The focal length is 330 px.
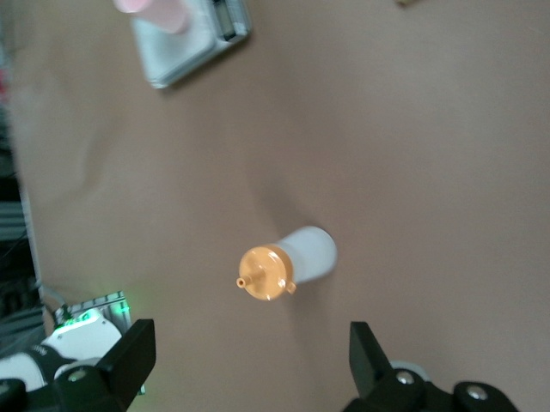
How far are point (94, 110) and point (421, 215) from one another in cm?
65.4

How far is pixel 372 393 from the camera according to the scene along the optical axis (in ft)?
0.32

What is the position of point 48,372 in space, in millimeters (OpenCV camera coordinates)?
(-358, 258, 515)

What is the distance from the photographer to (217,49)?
522mm

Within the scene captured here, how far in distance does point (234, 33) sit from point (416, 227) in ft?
1.29

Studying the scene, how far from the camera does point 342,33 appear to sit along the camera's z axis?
1.507 ft

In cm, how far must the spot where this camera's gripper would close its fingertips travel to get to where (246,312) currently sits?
37.4

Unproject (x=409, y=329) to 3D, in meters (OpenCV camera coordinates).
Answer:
(0.167, 0.154, 0.418)

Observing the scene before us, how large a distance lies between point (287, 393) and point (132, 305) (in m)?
0.33

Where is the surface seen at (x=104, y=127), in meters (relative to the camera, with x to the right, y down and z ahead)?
(-0.349, -0.162, 0.667)

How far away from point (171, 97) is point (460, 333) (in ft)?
1.87

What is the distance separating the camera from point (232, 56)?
1.759ft

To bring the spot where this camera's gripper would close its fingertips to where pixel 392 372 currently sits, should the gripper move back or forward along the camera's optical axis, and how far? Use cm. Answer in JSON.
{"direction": "back", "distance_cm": 5.5}

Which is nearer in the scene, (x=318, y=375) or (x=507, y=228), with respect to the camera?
(x=507, y=228)

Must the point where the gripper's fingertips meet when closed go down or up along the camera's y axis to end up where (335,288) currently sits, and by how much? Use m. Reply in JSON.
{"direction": "down", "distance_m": 0.053}

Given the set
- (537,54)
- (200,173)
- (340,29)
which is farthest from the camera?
(200,173)

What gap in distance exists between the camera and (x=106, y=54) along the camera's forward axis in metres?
0.67

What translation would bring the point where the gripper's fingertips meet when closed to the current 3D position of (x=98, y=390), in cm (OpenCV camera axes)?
(-4.2, -0.5, -6.6)

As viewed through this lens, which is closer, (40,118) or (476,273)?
(476,273)

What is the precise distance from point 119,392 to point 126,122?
0.62 metres

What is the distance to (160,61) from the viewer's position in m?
0.56

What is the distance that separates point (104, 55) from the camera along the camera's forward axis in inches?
26.38

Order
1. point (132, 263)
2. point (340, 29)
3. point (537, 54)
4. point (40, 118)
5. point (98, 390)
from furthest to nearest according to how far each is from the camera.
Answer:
point (40, 118)
point (132, 263)
point (340, 29)
point (537, 54)
point (98, 390)

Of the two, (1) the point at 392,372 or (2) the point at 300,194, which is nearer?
(1) the point at 392,372

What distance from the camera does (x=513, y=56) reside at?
1.226ft

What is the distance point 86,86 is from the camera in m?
0.69

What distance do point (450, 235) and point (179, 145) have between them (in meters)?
0.45
